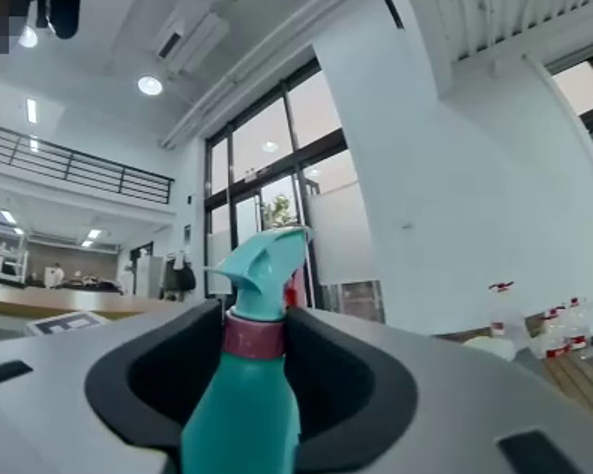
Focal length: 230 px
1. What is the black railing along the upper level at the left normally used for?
Stopping people from falling
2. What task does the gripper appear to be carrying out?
It seems to be grasping or lining up with a bottle.
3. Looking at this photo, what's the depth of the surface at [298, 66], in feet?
10.8ft.
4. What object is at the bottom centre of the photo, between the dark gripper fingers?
A teal spray bottle
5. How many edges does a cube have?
A cube has twelve edges.
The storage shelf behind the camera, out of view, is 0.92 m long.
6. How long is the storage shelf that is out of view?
0.92 m
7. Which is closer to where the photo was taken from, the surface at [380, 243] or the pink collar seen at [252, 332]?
The pink collar seen at [252, 332].
